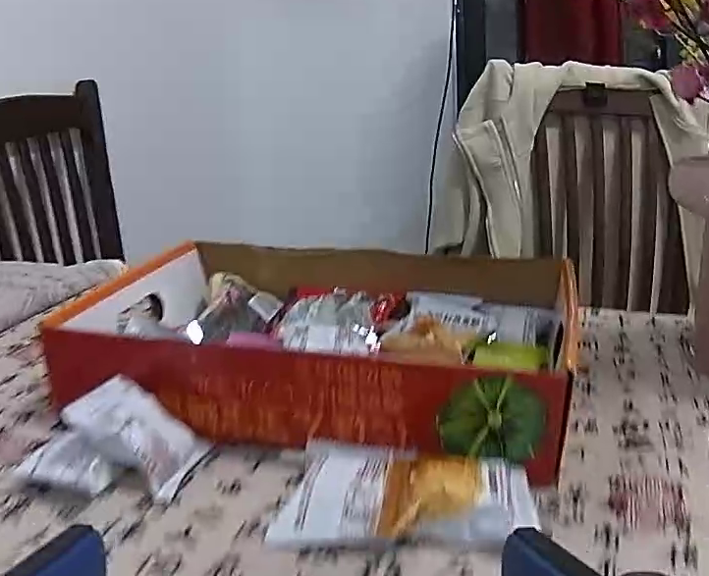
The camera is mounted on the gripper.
<question>Can you tell how far pixel <181, 265> is from the camera?</question>
<answer>0.600 m</answer>
<question>Which is farther from the spot the photo was taken from, pixel <186, 121> or pixel <428, 538>?</question>
<answer>pixel <186, 121></answer>
<question>What is the distance between the camera and pixel <681, 524>?</question>
<answer>0.333 m</answer>
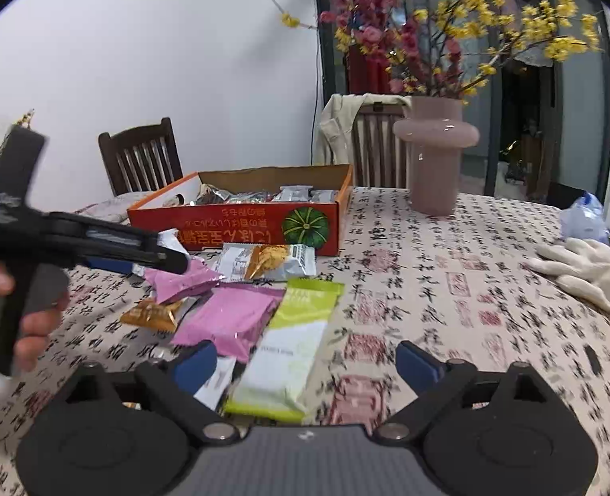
<question>Can you tell how far pixel <260, 145> is from the camera?</question>
<answer>1.840 m</answer>
<question>Which is farther from the spot the photo was taken from, pixel <520, 68> or pixel <232, 47>?</question>
<answer>pixel <520, 68></answer>
<question>What is the distance between the camera and pixel <277, 100>?</question>
<answer>1.715 m</answer>
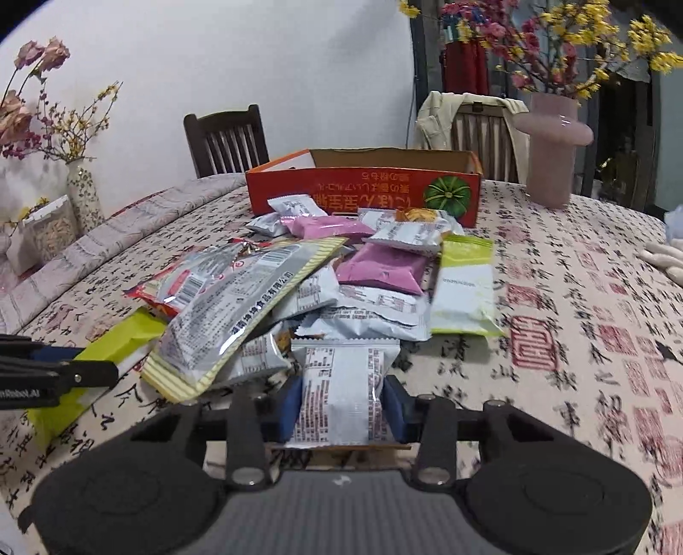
<question>Can you tell how far pixel <544, 321> is from the camera?</question>
<answer>0.208 m</answer>
<question>Which is farther from the spot the photo was taken from, pixel <450, 138> or pixel <442, 446>?</question>
<answer>pixel <450, 138></answer>
<question>What is the distance between the camera and pixel <124, 445>?</question>
<answer>0.055 m</answer>
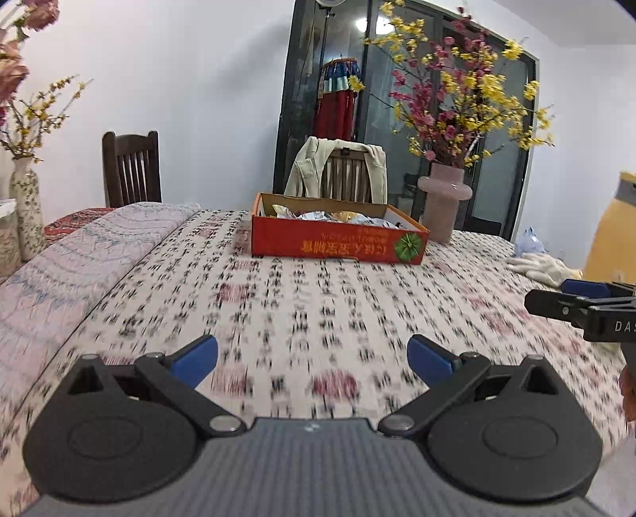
<question>Can you tell how far pixel <163, 156> is from the camera?</question>
<answer>1.289 m</answer>
<question>Which is farther from the spot the photo was taken from, pixel <83, 103> or pixel <321, 280>?</question>
<answer>pixel <83, 103></answer>
<question>What is the distance between the camera and pixel <510, 183>?</question>
<answer>2.315 m</answer>
